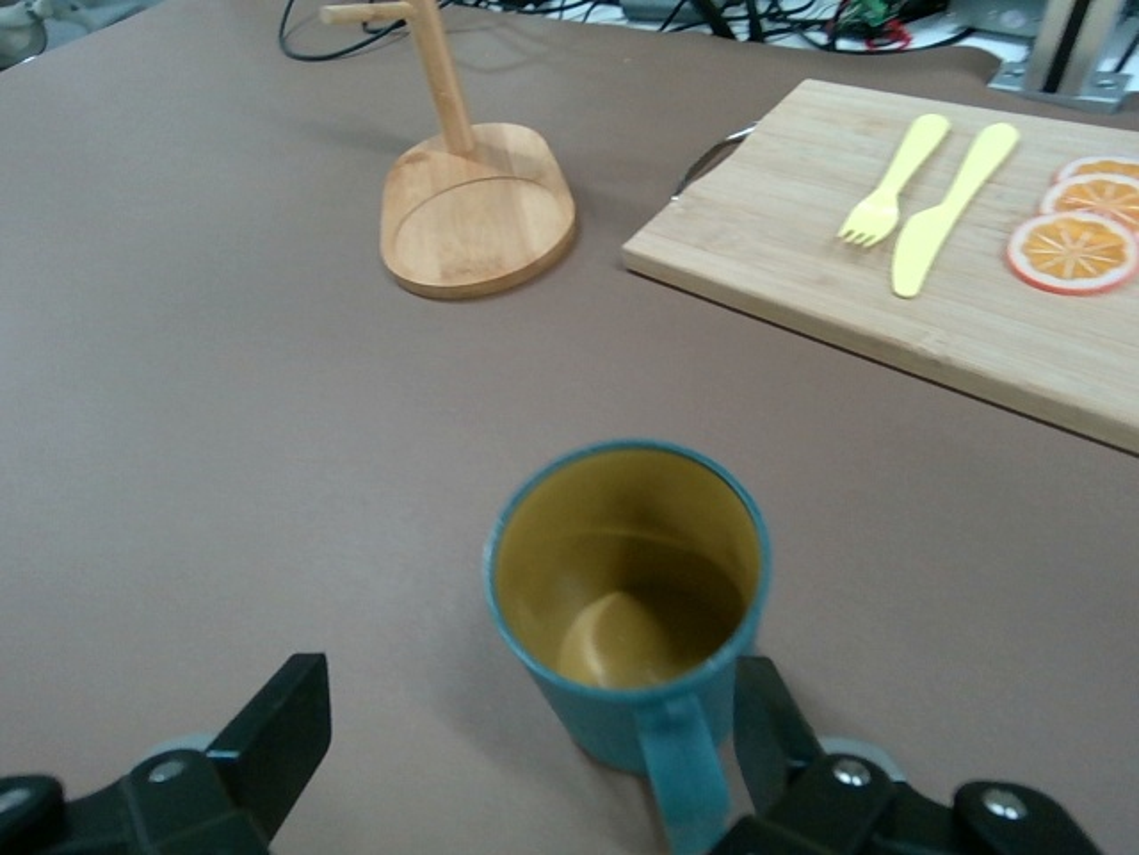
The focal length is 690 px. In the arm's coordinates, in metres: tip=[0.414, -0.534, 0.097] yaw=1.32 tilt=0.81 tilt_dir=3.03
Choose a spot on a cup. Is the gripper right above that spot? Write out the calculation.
Cup: pixel (627, 560)
Where the gripper would land: (593, 804)
Gap right in the picture ≈ 0.020 m
Gap up in the picture ≈ 0.080 m
Picture right, in the arm's axes = (cos(yaw), sin(yaw)) = (cos(1.32), sin(1.32)) = (0.248, 0.969)
Picture up, in the arm's axes = (-sin(yaw), cos(yaw)) = (-0.969, 0.248)
Move = gap right × picture right + gap up × picture up = 0.020 × (0.248, 0.969) + 0.080 × (-0.969, 0.248) = (-0.073, 0.039) m
New position = tip + move = (0.414, -0.534) + (-0.073, 0.039) = (0.341, -0.495) m
Length of the move = √((-0.073)² + 0.039²) = 0.083 m
Lined up (within 0.02 m)? 0.083 ≥ 0.02, so no
